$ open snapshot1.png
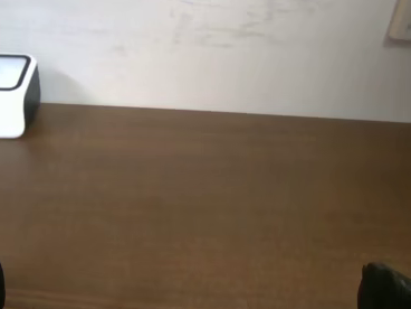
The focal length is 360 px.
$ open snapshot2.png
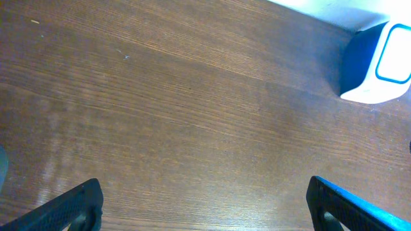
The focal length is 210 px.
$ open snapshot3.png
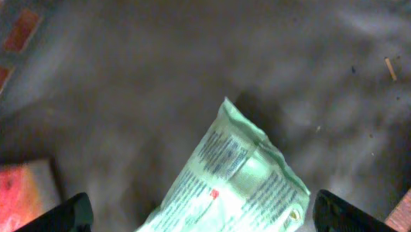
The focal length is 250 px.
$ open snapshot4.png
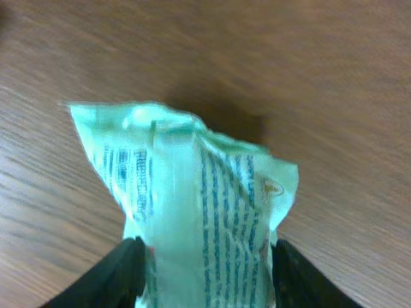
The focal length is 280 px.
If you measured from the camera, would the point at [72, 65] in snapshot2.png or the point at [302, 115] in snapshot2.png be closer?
point at [72, 65] in snapshot2.png
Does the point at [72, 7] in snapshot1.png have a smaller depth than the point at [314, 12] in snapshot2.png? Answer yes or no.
no
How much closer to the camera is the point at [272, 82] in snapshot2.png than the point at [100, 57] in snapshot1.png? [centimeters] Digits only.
21.4
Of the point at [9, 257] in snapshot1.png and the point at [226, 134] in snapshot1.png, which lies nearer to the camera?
point at [9, 257] in snapshot1.png
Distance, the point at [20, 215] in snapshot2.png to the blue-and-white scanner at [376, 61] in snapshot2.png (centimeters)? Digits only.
55.0
